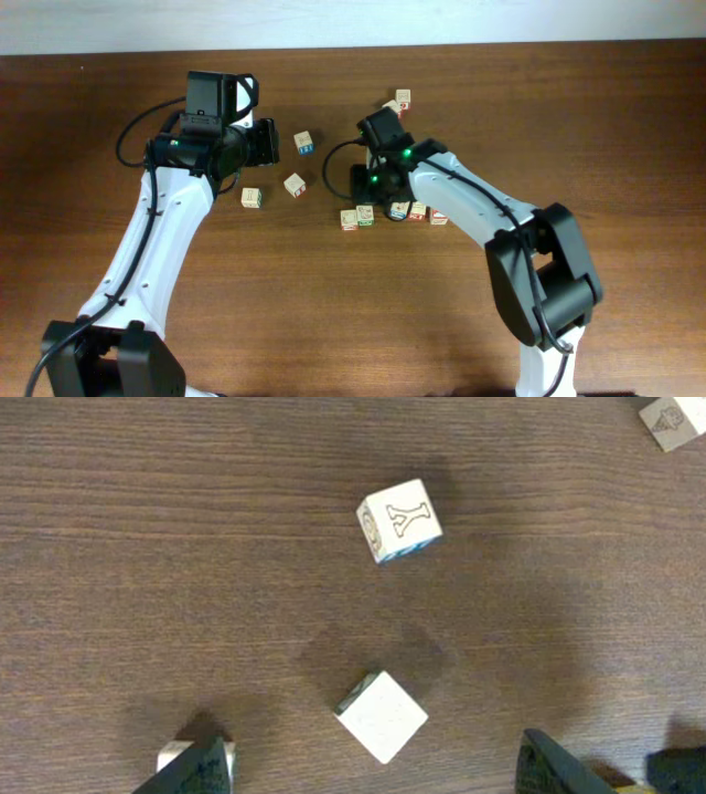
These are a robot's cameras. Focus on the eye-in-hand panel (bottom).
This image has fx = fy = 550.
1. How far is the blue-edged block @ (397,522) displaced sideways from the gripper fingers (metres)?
My estimate is 0.01 m right.
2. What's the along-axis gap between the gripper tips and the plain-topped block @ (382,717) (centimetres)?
Approx. 12 cm.
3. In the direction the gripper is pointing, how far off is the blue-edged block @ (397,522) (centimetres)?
That'd be 18 cm.
